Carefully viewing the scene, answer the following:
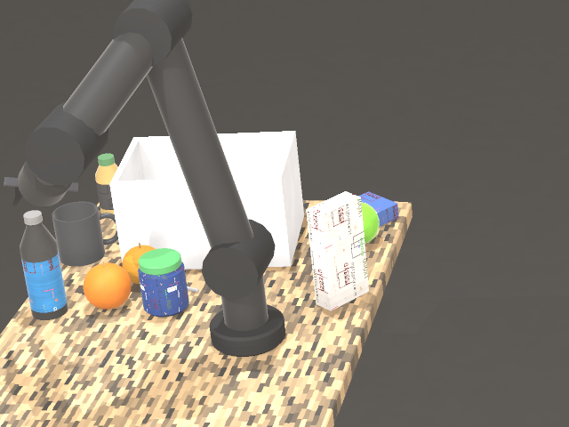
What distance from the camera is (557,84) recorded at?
6.016m

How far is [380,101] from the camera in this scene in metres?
6.037

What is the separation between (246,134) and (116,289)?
0.410m

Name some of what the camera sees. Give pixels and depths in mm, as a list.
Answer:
- bottle (42, 269): 2815 mm
- box (338, 250): 2759 mm

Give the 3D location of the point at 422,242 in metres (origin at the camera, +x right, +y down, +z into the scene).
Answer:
(0.411, 0.086, 5.022)

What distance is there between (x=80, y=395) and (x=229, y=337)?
251 millimetres

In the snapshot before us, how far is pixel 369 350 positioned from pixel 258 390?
192.4 centimetres

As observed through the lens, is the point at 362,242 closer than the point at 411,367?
Yes

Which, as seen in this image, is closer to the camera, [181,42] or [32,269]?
[181,42]

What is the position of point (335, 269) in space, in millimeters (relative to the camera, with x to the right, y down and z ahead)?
(84, 92, 2767)

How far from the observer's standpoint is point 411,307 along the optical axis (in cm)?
467.7

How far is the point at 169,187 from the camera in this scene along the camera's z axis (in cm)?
290.7

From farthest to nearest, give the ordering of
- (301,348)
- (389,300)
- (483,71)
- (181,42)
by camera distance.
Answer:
1. (483,71)
2. (389,300)
3. (301,348)
4. (181,42)

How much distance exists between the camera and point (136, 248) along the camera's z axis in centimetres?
292.1

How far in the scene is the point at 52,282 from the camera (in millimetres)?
2832

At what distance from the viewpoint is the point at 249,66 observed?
6488 mm

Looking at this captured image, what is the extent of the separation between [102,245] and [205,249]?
0.212m

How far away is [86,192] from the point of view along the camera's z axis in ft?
18.313
